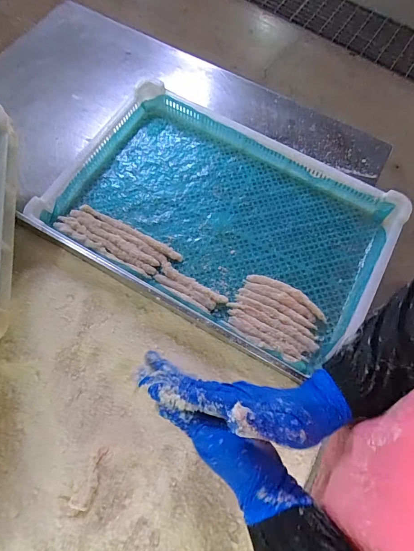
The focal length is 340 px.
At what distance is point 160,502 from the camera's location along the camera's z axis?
0.451 m

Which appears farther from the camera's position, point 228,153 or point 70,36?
point 70,36

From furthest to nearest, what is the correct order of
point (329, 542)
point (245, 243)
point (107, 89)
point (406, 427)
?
point (107, 89), point (245, 243), point (329, 542), point (406, 427)

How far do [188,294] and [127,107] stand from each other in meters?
0.424

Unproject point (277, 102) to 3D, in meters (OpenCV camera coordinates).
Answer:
(0.161, -0.396, 0.760)

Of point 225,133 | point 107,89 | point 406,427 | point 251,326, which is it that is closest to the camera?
point 406,427

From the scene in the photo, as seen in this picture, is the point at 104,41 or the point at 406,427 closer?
the point at 406,427

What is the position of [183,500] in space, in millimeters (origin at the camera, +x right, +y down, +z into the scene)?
(-32, 303, 453)

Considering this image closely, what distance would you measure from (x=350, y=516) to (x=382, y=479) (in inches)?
1.83

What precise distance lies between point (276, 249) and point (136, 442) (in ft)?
1.311

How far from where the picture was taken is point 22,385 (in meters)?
0.543

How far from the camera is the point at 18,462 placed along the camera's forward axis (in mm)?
498

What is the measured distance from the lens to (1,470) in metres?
0.488

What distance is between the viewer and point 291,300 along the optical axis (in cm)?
58.3

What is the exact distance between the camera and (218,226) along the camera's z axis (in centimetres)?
64.1

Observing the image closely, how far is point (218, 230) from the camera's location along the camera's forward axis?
64.0 cm

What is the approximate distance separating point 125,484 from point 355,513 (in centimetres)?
33.3

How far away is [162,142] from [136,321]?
15.60 inches

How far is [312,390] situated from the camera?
1.094 feet

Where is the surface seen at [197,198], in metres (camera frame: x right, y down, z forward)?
(-0.018, -0.154, 0.664)

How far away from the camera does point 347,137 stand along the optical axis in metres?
0.741

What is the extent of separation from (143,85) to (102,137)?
0.442 feet

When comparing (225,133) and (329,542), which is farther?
(225,133)
